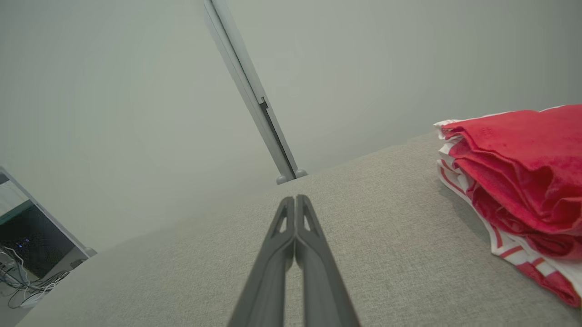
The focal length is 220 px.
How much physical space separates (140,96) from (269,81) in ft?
1.346

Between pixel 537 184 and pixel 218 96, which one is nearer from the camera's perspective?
pixel 537 184

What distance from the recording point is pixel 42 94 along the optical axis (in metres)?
0.689

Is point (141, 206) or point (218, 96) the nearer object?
point (218, 96)

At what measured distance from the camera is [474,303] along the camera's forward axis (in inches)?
5.86

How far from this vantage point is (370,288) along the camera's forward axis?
189 mm

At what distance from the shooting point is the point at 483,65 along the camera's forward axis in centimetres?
61.2

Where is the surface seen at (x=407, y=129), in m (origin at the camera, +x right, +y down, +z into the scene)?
(0.370, -0.166, 0.709)

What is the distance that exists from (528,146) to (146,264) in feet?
1.744

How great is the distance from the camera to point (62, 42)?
61.3 centimetres

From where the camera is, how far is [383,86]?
0.652 metres

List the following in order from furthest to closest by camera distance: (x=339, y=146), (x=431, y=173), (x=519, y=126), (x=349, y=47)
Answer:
1. (x=339, y=146)
2. (x=349, y=47)
3. (x=431, y=173)
4. (x=519, y=126)

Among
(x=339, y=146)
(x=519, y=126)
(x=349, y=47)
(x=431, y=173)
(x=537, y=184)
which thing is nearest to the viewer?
(x=537, y=184)

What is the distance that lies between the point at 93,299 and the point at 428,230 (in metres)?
0.532

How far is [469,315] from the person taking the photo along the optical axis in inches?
5.70

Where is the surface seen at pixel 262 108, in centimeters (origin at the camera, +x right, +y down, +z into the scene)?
(-9.2, -23.5, 71.3)

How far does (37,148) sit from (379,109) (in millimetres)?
1209

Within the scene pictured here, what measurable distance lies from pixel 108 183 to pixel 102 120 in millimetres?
250

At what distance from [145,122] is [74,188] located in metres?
0.455

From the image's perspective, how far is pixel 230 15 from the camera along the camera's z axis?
58.8 centimetres

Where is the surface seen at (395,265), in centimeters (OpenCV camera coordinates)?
(9.2, 7.4, 19.6)

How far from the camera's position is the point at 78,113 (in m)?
0.720
